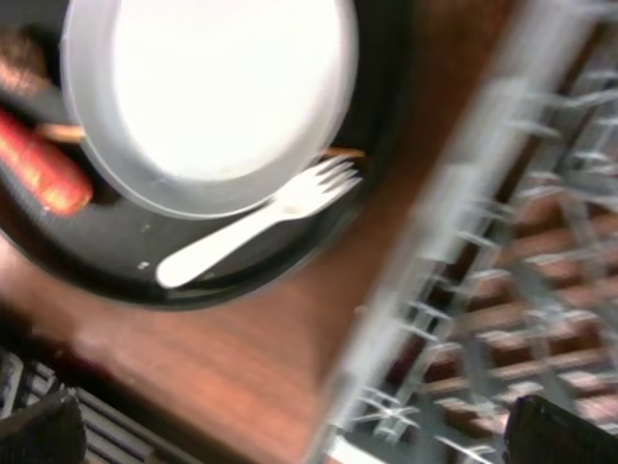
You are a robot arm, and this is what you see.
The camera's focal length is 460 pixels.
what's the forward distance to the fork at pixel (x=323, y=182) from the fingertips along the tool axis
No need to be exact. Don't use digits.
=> twenty centimetres
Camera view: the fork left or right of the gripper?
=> right
